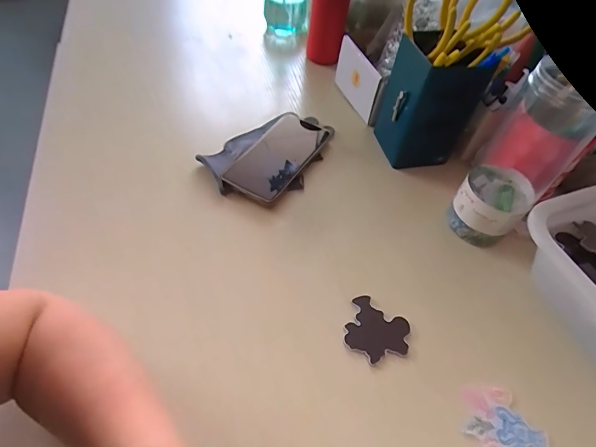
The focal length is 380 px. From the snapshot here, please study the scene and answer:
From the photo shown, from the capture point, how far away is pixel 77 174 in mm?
687

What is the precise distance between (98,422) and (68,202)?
632mm

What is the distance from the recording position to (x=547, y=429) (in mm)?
328

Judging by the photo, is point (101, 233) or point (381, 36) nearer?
point (381, 36)

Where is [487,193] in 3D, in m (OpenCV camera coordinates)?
(0.222, -0.036, 0.442)

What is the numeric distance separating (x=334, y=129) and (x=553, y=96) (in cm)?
28.5

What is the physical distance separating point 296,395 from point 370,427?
0.068 m

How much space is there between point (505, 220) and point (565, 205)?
0.062 metres

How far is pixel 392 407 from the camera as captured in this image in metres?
0.331

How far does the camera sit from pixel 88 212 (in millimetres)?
767

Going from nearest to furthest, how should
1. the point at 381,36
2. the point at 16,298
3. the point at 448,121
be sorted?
the point at 16,298, the point at 448,121, the point at 381,36

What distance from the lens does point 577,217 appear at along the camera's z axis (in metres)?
0.425

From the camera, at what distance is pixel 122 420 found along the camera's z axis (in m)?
0.216

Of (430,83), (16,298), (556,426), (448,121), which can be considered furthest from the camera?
(448,121)

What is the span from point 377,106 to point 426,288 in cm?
29.2

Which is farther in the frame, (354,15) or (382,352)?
(354,15)

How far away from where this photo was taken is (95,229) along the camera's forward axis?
0.801m

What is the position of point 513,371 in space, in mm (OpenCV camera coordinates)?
(206, 141, 360)

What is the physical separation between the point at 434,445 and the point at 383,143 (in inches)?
15.23

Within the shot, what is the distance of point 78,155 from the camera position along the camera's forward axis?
66.1 cm

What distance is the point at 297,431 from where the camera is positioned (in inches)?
12.34

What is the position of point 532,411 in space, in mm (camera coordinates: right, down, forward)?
(210, 168, 338)

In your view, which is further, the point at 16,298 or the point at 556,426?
the point at 556,426
